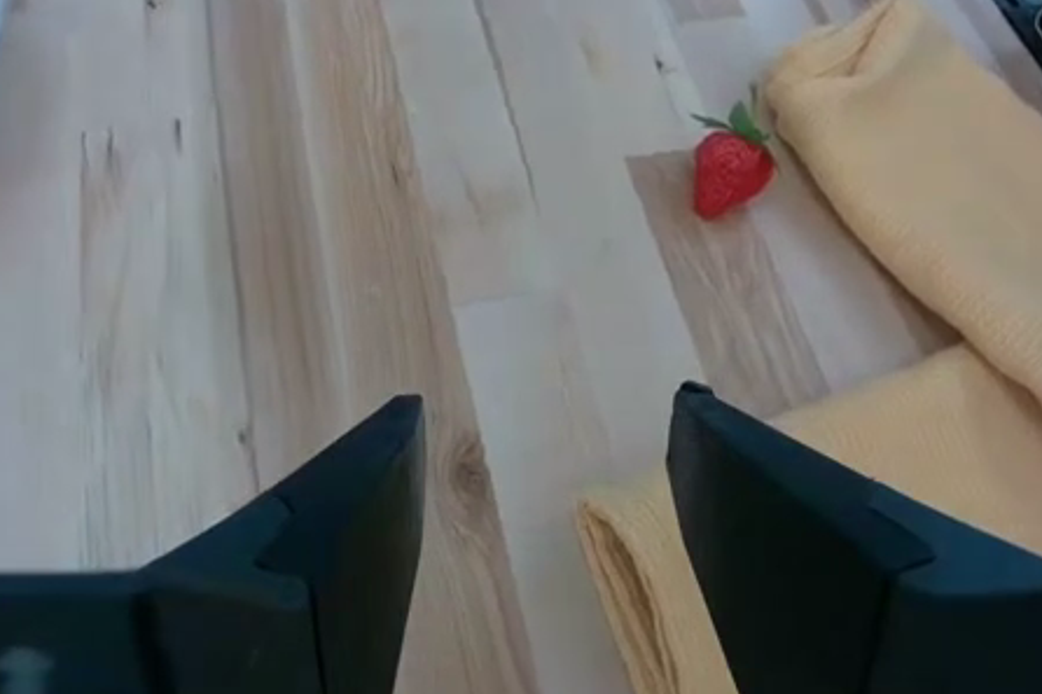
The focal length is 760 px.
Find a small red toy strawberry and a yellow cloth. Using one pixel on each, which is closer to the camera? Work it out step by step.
Small red toy strawberry: pixel (732, 157), depth ≈ 29.7 cm
Yellow cloth: pixel (945, 433), depth ≈ 26.7 cm
Compare the depths: 26.7 < 29.7
Closer: yellow cloth
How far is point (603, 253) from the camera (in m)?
0.30
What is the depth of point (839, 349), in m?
0.29
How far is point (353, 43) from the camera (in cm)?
34.0
